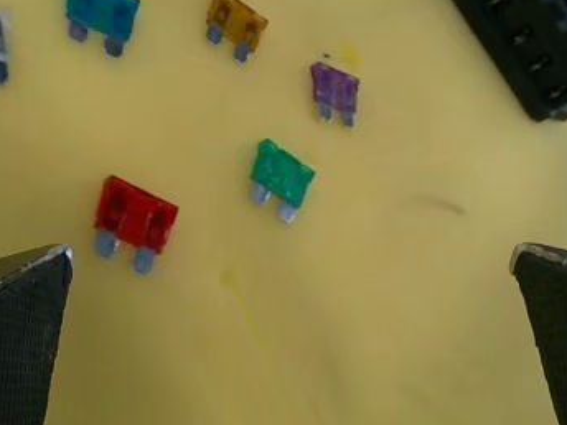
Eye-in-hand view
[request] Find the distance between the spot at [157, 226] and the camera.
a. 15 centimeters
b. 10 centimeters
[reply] a. 15 centimeters
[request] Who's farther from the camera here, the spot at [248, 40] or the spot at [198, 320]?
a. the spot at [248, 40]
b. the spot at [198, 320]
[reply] a. the spot at [248, 40]
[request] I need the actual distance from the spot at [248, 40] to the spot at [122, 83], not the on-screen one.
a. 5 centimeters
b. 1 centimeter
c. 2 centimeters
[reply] a. 5 centimeters
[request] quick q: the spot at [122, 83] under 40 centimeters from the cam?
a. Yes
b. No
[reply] a. Yes
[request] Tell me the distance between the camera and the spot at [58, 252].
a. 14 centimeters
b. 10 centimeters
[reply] b. 10 centimeters
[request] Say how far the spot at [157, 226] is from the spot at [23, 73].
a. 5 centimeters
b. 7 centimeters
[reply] a. 5 centimeters
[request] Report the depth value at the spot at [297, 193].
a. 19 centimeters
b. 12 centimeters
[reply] a. 19 centimeters
